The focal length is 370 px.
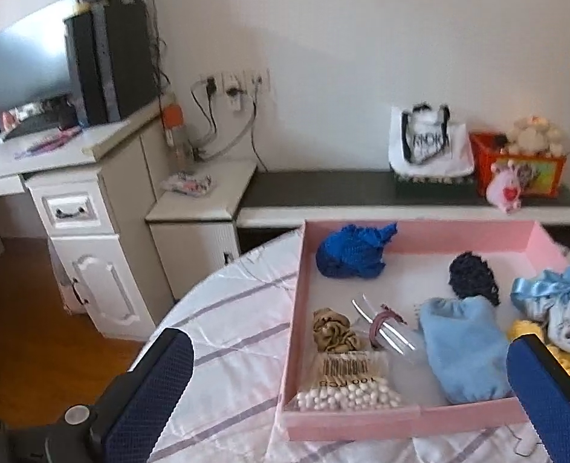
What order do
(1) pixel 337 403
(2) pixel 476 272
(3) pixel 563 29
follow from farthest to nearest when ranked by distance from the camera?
(3) pixel 563 29 > (2) pixel 476 272 > (1) pixel 337 403

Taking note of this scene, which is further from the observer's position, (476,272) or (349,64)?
(349,64)

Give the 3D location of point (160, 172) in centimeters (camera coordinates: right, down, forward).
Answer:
(-47.0, -21.5, 136.0)

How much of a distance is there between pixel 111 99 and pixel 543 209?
1555mm

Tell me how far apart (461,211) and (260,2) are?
0.978 m

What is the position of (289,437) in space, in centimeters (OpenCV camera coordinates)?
(-0.2, 17.8, 29.7)

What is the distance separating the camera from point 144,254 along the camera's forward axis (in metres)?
1.267

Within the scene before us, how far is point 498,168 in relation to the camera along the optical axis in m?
1.127

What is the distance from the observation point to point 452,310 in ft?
1.258

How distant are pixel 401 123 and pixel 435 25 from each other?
0.373 metres

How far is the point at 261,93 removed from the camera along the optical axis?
4.225 feet

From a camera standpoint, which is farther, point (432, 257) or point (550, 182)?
point (550, 182)

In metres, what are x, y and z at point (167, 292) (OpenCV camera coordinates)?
(-0.457, 0.229, 1.404)

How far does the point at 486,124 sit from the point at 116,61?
134.7cm

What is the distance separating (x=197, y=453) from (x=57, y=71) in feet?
4.510

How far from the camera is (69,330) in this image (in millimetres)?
1502

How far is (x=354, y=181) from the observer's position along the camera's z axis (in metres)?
1.394

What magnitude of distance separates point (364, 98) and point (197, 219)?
0.703m

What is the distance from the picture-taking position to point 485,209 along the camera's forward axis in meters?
1.152

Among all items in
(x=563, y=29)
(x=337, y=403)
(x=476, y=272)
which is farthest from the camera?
(x=563, y=29)

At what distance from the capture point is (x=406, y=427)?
0.921 ft

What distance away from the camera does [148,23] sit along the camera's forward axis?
1222mm

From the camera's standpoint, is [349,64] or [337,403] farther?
[349,64]
